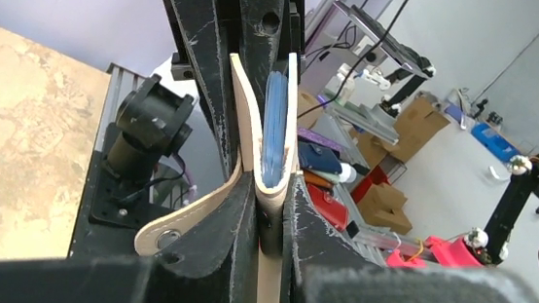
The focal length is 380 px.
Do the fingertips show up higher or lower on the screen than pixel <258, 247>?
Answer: higher
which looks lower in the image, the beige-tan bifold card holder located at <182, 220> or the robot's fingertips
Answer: the beige-tan bifold card holder located at <182, 220>
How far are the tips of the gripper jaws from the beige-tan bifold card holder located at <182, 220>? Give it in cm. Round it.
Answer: 4
